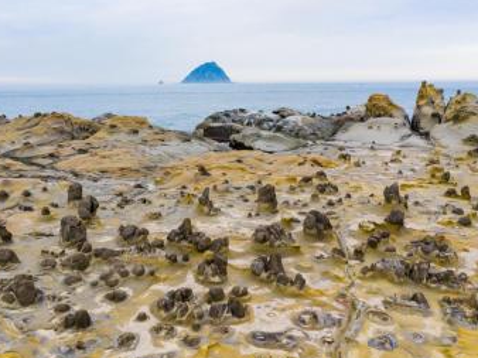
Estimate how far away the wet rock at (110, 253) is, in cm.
659.4
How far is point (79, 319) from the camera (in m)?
4.926
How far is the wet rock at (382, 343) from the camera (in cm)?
457.0
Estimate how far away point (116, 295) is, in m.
5.521
